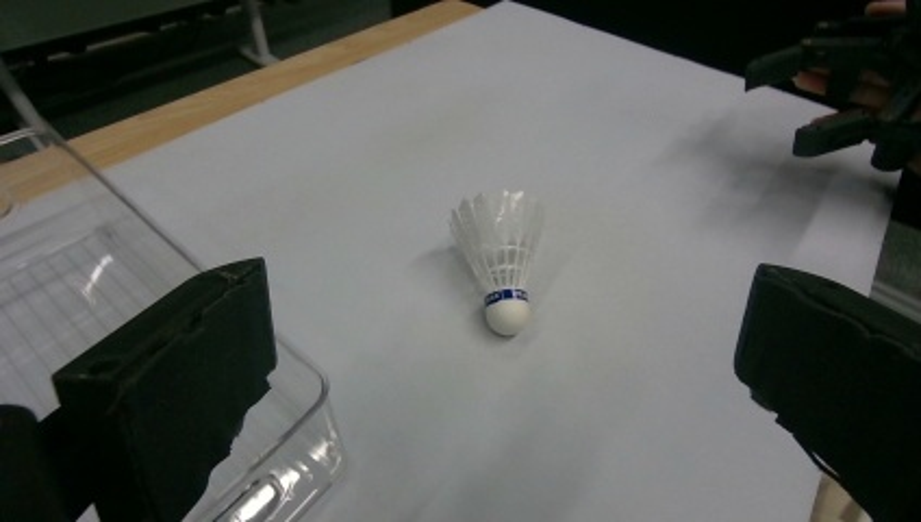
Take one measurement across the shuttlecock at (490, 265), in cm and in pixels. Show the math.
Actual span: about 7.4 cm
Opposite edges: (484, 315), (500, 192)
Apparent span = sqrt((500 - 484)^2 + (315 - 192)^2) = 124 px
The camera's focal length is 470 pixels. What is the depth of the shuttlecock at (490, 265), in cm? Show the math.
Depth = focal length * actual span / apparent span = 470 * 7.4 / 124 = 28.0 cm
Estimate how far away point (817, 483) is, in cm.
23.6
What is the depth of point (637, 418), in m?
0.254
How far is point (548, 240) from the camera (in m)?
0.344
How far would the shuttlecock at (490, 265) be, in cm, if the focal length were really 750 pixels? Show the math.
Depth = focal length * actual span / apparent span = 750 * 7.4 / 124 = 44.8 cm
